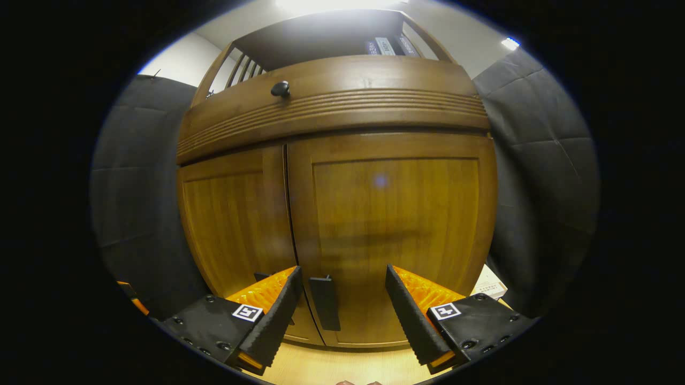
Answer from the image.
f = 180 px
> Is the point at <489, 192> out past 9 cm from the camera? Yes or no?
Yes.
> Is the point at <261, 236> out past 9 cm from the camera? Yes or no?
Yes.
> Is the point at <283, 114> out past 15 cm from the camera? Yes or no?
Yes.
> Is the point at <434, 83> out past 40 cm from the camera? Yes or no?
No.
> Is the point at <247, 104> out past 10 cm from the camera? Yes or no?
Yes.
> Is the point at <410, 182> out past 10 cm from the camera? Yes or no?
Yes.
